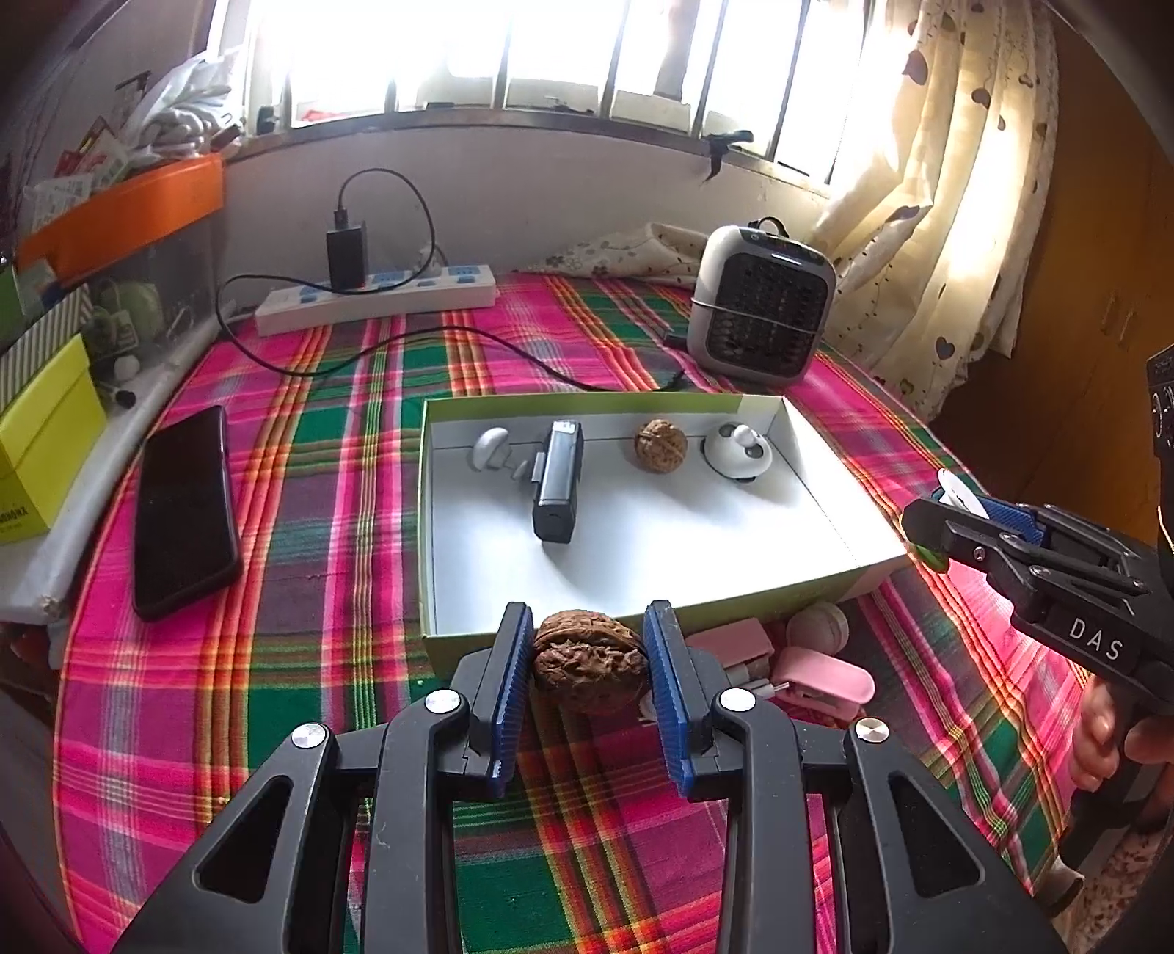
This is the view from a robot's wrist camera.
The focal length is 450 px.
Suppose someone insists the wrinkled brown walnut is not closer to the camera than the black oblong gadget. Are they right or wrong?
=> Wrong.
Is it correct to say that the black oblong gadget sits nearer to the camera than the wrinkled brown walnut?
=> No.
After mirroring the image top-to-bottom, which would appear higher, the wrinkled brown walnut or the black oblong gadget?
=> The wrinkled brown walnut.
